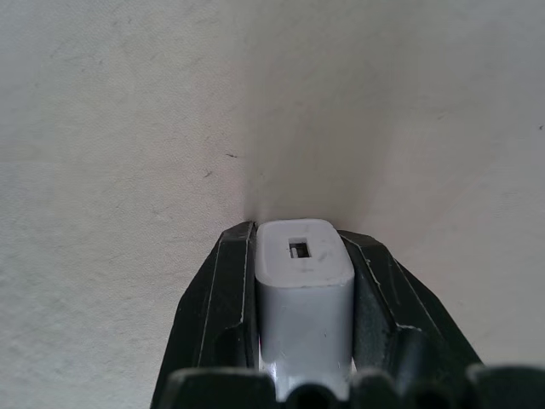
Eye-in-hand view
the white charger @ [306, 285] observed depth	72 millimetres
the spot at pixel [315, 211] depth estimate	99 millimetres
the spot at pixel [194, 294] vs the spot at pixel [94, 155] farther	the spot at pixel [94, 155]
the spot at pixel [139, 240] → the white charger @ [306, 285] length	56 millimetres
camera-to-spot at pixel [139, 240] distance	102 millimetres
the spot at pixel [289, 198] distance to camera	97 millimetres
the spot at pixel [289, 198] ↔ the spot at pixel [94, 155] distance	56 millimetres
